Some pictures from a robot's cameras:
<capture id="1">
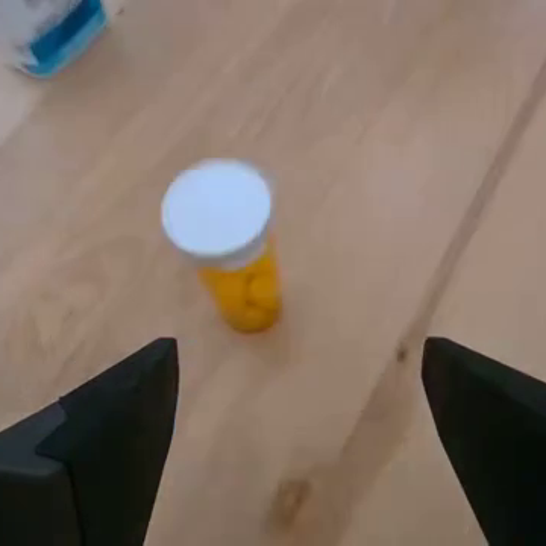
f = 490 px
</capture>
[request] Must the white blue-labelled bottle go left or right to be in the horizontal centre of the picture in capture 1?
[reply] right
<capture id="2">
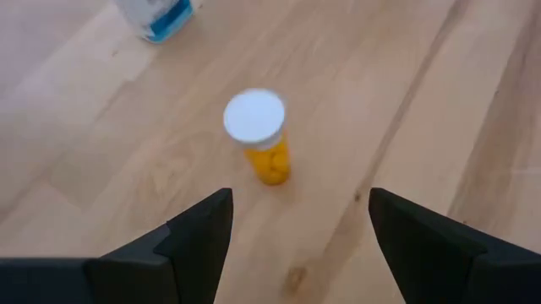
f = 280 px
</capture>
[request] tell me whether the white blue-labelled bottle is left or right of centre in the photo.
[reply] left
